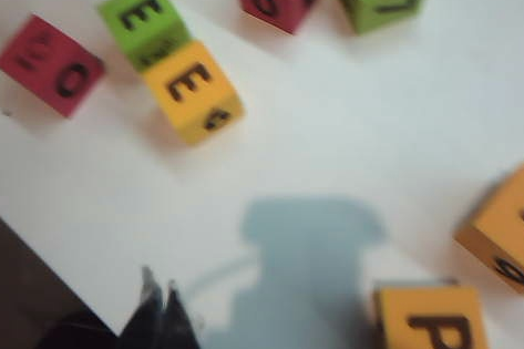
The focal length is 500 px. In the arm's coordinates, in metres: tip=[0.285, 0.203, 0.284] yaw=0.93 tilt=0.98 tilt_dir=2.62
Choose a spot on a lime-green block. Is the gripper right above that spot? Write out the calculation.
Lime-green block: pixel (141, 18)
Where the gripper would land: (268, 325)
Gap right in the image ≈ -0.084 m
Gap up in the image ≈ 0.208 m
Image right, in the arm's axes = (cos(yaw), sin(yaw)) = (cos(0.93), sin(0.93)) = (0.598, 0.802)
Image up, in the arm's axes = (-sin(yaw), cos(yaw)) = (-0.802, 0.598)
Move = gap right * image right + gap up * image up = -0.084 * (0.598, 0.802) + 0.208 * (-0.802, 0.598) = (-0.217, 0.057) m
Target = tip + move = (0.285, 0.203) + (-0.217, 0.057) = (0.068, 0.260) m
Distance to move = sqrt((-0.217)^2 + 0.057^2) = 0.224 m
Lined up (within 0.02 m)? 0.224 >= 0.02, so no
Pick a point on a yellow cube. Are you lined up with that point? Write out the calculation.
Yellow cube: pixel (189, 85)
Where the gripper would land: (268, 325)
Gap right in the image ≈ -0.046 m
Gap up in the image ≈ 0.150 m
Image right, in the arm's axes = (cos(yaw), sin(yaw)) = (cos(0.93), sin(0.93)) = (0.598, 0.802)
Image up, in the arm's axes = (-sin(yaw), cos(yaw)) = (-0.802, 0.598)
Move = gap right * image right + gap up * image up = -0.046 * (0.598, 0.802) + 0.150 * (-0.802, 0.598) = (-0.148, 0.053) m
Target = tip + move = (0.285, 0.203) + (-0.148, 0.053) = (0.137, 0.256) m
Distance to move = sqrt((-0.148)^2 + 0.053^2) = 0.157 m
Lined up (within 0.02 m)? 0.157 >= 0.02, so no
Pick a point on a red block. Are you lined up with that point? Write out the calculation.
Red block: pixel (42, 58)
Where the gripper would land: (268, 325)
Gap right in the image ≈ -0.160 m
Gap up in the image ≈ 0.181 m
Image right, in the arm's axes = (cos(yaw), sin(yaw)) = (cos(0.93), sin(0.93)) = (0.598, 0.802)
Image up, in the arm's axes = (-sin(yaw), cos(yaw)) = (-0.802, 0.598)
Move = gap right * image right + gap up * image up = -0.160 * (0.598, 0.802) + 0.181 * (-0.802, 0.598) = (-0.241, -0.020) m
Target = tip + move = (0.285, 0.203) + (-0.241, -0.020) = (0.044, 0.183) m
Distance to move = sqrt((-0.241)^2 + (-0.020)^2) = 0.242 m
Lined up (within 0.02 m)? 0.242 >= 0.02, so no
